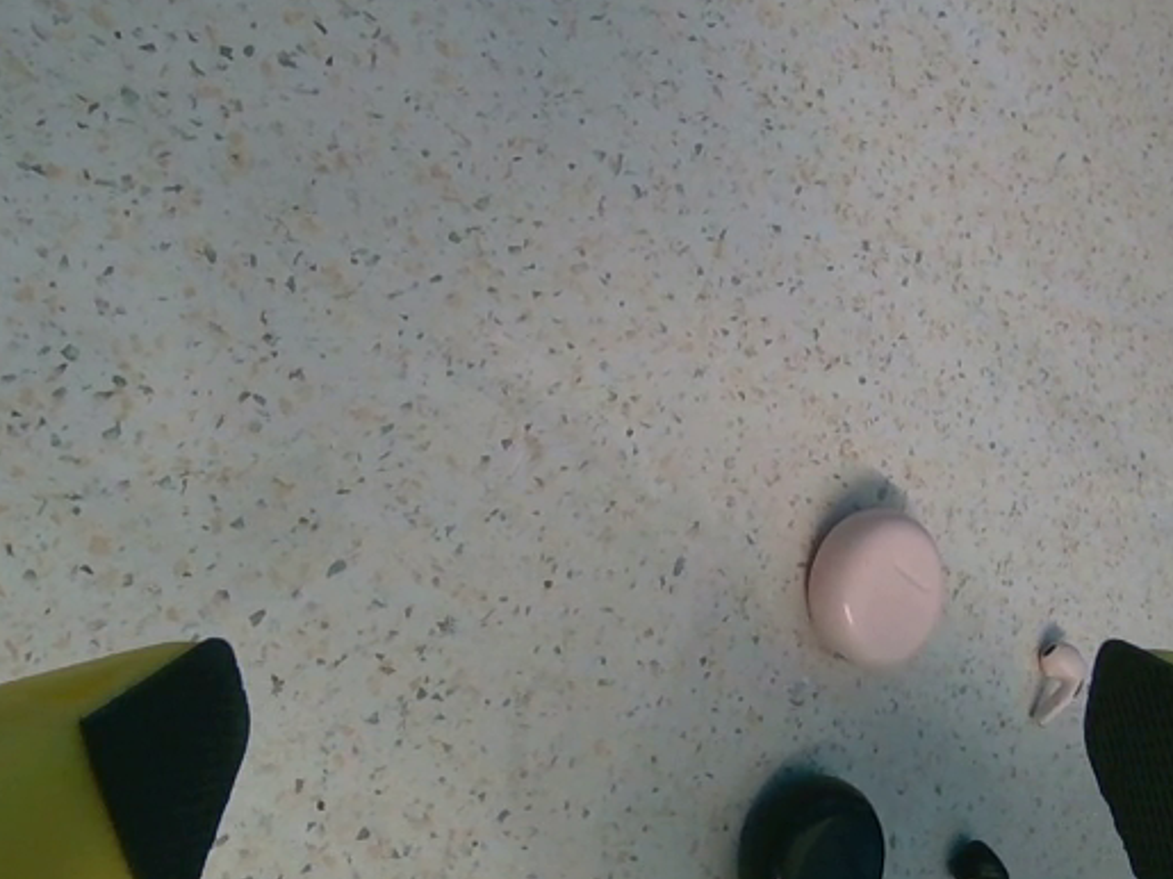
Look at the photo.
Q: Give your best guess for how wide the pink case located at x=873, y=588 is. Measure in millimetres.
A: Maybe 48 millimetres.
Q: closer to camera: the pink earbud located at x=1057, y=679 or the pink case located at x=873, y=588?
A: The pink case, I think.
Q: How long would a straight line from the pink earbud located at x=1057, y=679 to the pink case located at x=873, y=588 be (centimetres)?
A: I get 13.5 centimetres.
